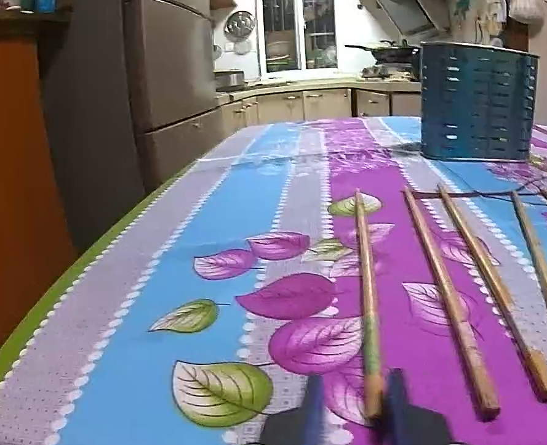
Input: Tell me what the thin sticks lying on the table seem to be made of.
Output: They seem to be made of wood or bamboo.
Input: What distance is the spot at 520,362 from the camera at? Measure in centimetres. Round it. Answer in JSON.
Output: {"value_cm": 12}
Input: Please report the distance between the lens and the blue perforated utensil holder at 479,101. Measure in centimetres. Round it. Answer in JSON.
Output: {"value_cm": 38}
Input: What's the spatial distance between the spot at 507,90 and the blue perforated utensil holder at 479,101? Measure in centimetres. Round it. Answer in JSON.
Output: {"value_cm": 4}
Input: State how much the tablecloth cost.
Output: Can't tell its price from a photo.
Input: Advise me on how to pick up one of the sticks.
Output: Grip it gently near its middle.
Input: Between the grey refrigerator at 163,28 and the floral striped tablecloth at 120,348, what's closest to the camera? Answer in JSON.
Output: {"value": "floral striped tablecloth"}
